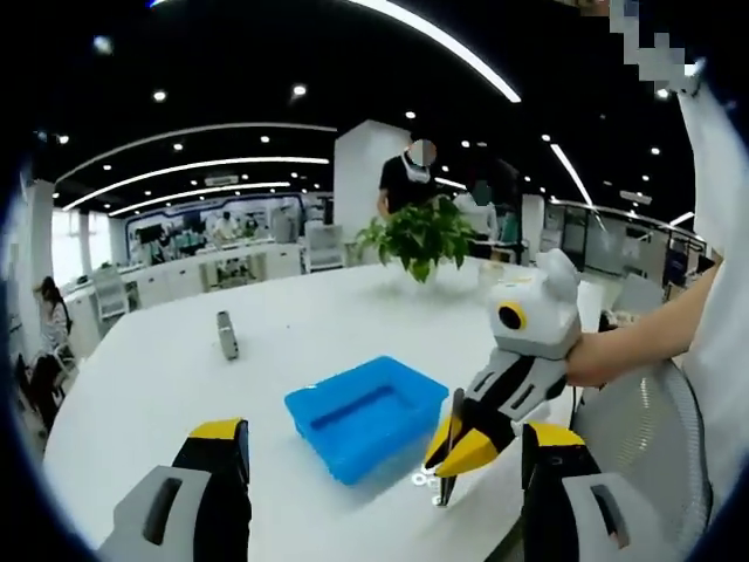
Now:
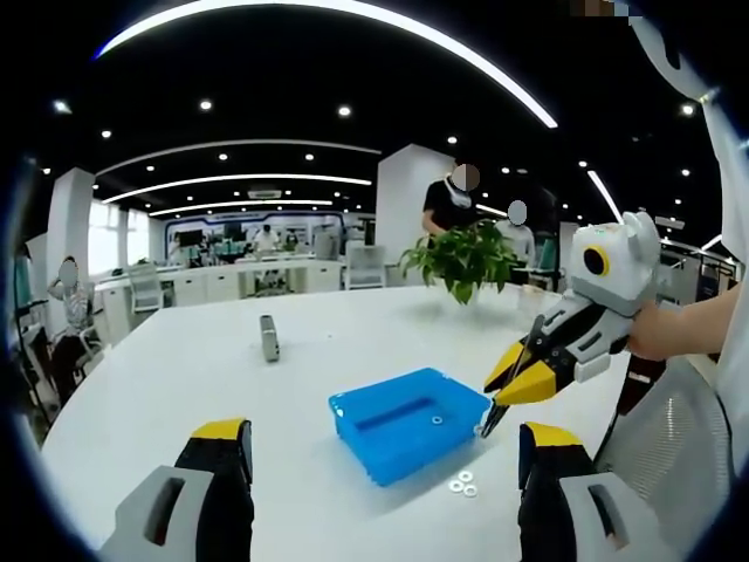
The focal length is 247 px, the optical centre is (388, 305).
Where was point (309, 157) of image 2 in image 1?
[265, 139]
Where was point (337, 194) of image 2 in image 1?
[294, 175]
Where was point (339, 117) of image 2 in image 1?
[294, 97]
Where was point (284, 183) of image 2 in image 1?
[241, 167]
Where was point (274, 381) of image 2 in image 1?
[236, 379]
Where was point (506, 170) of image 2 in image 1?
[465, 143]
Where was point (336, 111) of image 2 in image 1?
[291, 91]
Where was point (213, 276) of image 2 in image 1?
[175, 272]
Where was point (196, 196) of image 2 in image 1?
[153, 189]
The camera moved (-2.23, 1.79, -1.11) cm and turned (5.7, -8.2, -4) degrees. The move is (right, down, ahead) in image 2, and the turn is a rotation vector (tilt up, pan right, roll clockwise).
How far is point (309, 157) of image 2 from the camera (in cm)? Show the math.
In image 1: (265, 139)
Lens distortion: too large to triangulate
Depth ≈ 377.4 cm
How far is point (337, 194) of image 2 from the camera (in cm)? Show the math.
In image 1: (294, 175)
Lens distortion: too large to triangulate
Depth ≈ 493.6 cm
